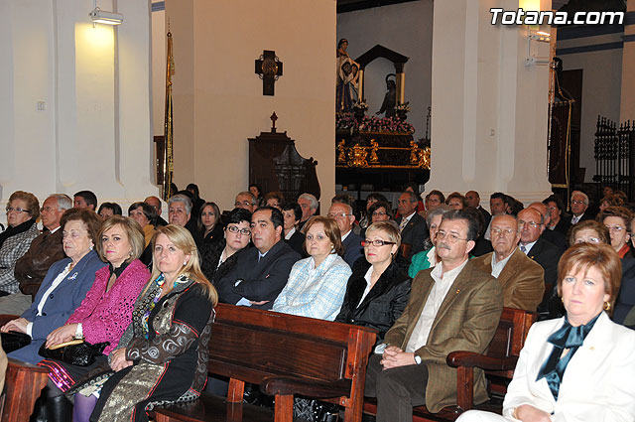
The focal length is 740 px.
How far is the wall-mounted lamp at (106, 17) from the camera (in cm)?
732.4
